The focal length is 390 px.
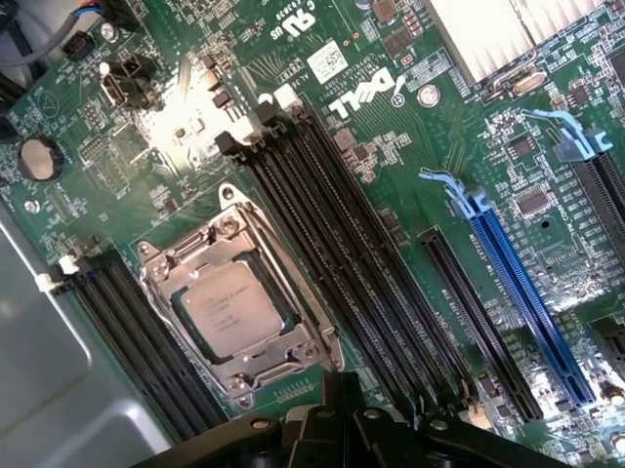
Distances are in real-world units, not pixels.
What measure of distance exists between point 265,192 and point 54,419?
5.91 inches

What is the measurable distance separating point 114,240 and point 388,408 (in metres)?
0.16

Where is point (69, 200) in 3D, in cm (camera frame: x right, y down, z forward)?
(-12.6, -2.0, 19.8)

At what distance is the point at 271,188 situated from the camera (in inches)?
6.42

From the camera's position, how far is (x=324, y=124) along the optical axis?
15.8 cm

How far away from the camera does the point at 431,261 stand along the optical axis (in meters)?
0.16

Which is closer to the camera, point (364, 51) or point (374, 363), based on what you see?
point (364, 51)

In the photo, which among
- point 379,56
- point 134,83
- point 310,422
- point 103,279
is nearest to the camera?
point 310,422

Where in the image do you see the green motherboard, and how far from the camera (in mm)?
[391, 175], 157 mm

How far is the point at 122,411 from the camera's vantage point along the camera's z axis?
21.4cm

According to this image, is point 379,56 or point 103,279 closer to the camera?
point 379,56

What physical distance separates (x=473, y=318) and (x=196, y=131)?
0.469ft

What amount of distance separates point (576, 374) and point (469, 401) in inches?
1.66

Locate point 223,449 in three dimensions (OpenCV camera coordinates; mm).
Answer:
(-20, 48, 87)

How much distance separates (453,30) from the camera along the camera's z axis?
12.9 cm

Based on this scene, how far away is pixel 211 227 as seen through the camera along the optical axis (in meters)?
0.18

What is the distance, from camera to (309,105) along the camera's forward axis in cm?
15.7

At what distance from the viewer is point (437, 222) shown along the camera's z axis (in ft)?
0.52
